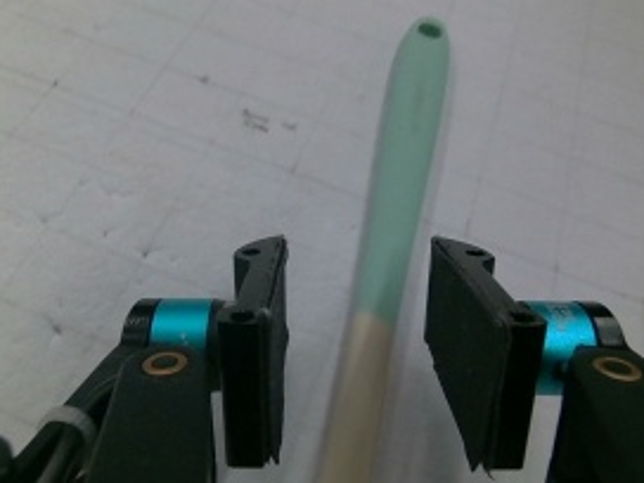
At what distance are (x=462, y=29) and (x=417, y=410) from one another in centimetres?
12.8

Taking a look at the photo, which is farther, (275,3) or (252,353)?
(275,3)

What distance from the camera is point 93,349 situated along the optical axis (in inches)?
4.28

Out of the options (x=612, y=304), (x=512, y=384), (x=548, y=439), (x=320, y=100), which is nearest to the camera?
(x=512, y=384)

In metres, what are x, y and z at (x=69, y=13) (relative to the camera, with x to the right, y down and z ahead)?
(-0.077, -0.070, 0.156)

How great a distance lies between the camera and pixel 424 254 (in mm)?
131

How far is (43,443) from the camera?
0.194 feet

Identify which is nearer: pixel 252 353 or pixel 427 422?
pixel 252 353

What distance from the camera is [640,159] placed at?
157 mm

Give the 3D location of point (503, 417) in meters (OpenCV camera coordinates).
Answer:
(0.025, 0.024, 0.070)

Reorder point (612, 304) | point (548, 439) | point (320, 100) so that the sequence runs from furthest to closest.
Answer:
point (320, 100)
point (612, 304)
point (548, 439)

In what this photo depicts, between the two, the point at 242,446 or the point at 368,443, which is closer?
the point at 242,446

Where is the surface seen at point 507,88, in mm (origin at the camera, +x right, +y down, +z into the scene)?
(58, -48, 164)

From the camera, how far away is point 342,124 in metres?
0.148

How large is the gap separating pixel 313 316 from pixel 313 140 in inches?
2.04

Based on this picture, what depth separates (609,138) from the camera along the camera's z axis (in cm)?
16.0

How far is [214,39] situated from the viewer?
158mm

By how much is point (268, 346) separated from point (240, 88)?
9.9 centimetres

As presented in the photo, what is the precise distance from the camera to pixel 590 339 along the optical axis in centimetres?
7.3

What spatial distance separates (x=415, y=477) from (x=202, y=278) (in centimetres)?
6.4

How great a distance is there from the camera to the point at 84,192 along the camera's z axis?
127mm

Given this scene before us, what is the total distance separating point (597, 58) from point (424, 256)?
0.346ft
